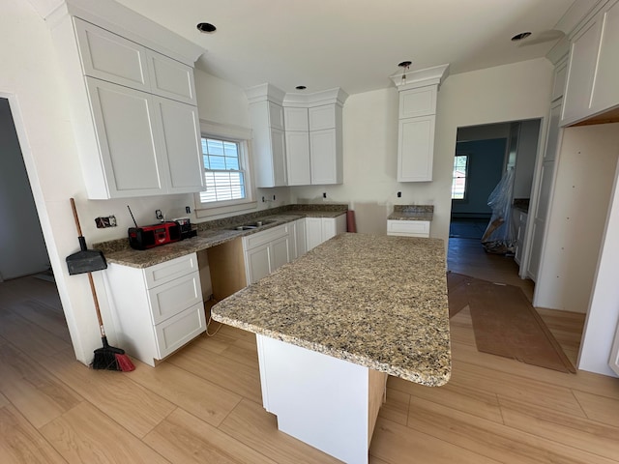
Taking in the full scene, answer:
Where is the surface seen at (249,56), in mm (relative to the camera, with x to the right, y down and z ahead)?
(-603, -1751, 2506)

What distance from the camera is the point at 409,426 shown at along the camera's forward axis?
1.44 meters

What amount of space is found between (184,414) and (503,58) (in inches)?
176

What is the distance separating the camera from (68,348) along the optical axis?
2.19 metres

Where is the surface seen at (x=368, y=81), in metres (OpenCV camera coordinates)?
(0.78, -1.97, 3.29)

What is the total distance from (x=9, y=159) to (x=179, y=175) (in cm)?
362

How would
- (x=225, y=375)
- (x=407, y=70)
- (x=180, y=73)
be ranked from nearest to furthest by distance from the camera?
1. (x=225, y=375)
2. (x=180, y=73)
3. (x=407, y=70)

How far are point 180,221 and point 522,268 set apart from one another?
423 cm

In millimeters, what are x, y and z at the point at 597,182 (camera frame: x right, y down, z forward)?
(2570, -445, 2244)

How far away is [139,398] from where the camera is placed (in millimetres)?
1686

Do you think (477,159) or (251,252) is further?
(477,159)

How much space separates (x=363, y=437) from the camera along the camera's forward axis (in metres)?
1.14

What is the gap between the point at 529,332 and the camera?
88.1 inches

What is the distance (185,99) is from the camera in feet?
7.54

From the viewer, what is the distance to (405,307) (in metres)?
1.01

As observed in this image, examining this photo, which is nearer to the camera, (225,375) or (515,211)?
(225,375)

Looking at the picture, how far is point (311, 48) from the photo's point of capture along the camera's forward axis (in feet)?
7.93

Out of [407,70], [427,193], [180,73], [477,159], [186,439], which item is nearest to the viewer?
[186,439]

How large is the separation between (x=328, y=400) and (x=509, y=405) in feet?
4.06

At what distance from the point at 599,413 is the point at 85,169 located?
3697 mm

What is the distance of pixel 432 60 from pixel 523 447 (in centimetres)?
333

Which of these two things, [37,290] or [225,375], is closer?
[225,375]

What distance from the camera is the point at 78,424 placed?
1.51 metres
